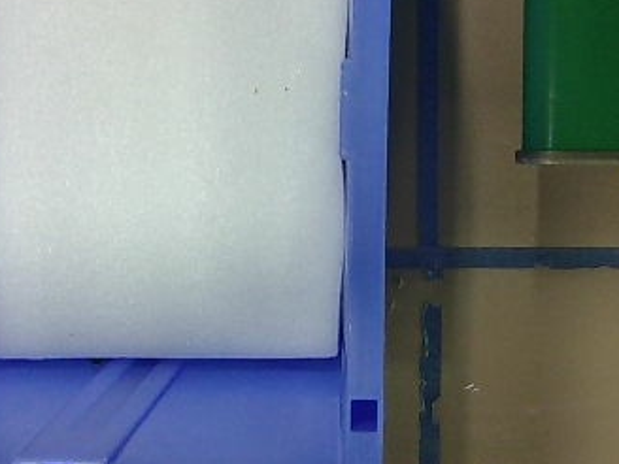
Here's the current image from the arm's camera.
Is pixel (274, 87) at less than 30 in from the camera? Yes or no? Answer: Yes.
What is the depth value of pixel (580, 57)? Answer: 12.5 in, roughly.
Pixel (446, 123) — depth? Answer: Estimated at 15.4 in.
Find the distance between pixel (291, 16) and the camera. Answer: That's 14.2 in.
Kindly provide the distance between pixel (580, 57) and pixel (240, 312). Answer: Looks like 6.7 in.
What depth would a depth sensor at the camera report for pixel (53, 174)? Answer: Its depth is about 14.5 in.
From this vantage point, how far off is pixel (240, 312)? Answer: Pixel (240, 312) sits about 14.6 in away.
